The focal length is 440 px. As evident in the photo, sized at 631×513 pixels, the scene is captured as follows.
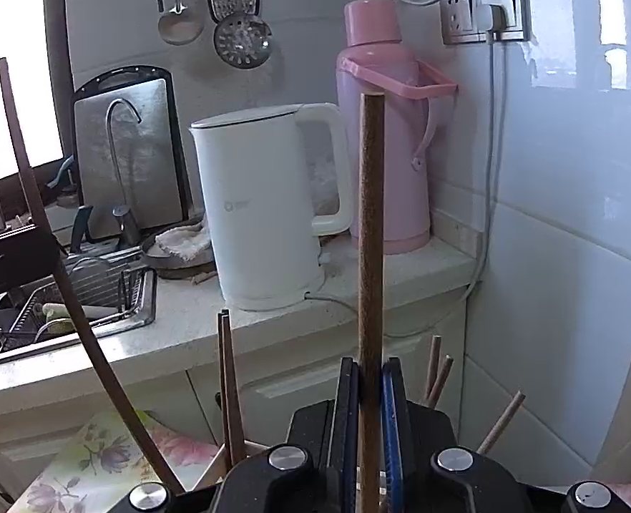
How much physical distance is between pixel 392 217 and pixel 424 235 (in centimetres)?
7.2

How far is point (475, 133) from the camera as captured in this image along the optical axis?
1.877ft

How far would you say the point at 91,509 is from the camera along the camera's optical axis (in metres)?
0.397

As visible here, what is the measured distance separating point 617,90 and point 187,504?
18.01 inches

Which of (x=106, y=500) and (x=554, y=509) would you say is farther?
(x=106, y=500)

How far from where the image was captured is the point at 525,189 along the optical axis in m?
0.506

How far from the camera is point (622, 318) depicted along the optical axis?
390mm

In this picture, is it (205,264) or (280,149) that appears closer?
(280,149)

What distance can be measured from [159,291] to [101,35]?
0.628 m

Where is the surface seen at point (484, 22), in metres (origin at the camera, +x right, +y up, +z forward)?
(0.200, 0.291, 0.460)

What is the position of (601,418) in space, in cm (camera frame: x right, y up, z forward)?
(35.1, -20.3, 43.9)

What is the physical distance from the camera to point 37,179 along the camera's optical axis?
0.993 m

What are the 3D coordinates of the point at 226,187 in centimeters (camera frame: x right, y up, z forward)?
(-10.8, 8.2, 52.2)

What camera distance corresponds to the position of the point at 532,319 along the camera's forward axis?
54.5 cm

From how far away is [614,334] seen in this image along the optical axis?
1.323 ft

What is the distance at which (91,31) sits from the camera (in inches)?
32.55

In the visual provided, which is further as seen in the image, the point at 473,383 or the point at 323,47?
the point at 323,47

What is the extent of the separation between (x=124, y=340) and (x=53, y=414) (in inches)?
6.60

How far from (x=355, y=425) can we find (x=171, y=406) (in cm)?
57.1

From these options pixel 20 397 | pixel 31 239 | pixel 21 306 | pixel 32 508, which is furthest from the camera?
pixel 21 306

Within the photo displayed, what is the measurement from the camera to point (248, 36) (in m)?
0.722

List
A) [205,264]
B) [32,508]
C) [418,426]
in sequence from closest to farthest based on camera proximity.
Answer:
[418,426] < [32,508] < [205,264]

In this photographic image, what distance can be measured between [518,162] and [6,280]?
1.771ft
